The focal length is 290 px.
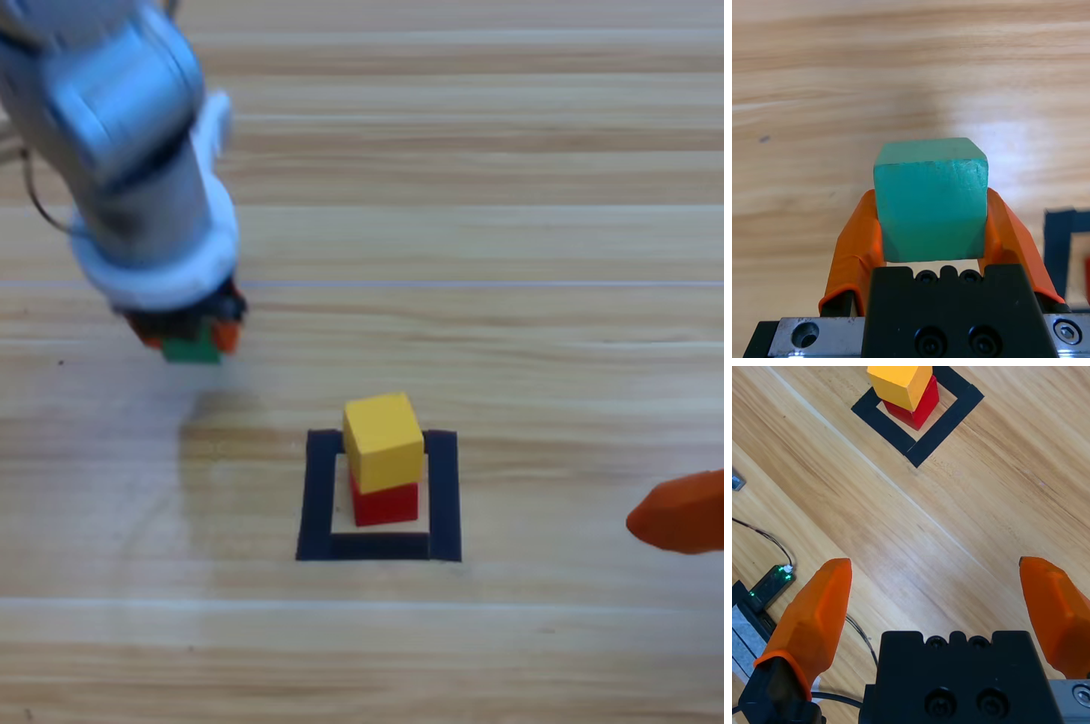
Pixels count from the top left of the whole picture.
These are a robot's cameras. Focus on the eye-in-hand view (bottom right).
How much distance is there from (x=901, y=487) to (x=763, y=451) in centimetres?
16.8

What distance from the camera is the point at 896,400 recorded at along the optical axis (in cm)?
26.4

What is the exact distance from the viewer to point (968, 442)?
0.303m

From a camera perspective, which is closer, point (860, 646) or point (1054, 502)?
point (1054, 502)

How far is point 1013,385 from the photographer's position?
11.72 inches

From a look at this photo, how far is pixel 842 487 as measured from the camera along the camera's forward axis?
0.324 m

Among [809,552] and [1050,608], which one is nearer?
[1050,608]

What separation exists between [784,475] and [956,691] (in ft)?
1.088

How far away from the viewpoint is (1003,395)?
29.9cm

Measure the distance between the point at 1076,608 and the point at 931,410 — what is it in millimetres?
267

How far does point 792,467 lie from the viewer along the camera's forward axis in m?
0.336

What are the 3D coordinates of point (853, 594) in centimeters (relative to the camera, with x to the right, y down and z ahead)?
(-6.2, 5.3, 31.6)

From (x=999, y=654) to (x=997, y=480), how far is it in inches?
9.82

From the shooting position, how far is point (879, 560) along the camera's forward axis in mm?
313

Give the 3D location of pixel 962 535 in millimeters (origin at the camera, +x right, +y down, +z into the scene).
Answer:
(53, -10, 299)

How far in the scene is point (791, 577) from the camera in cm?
32.1

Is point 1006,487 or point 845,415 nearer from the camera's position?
point 1006,487

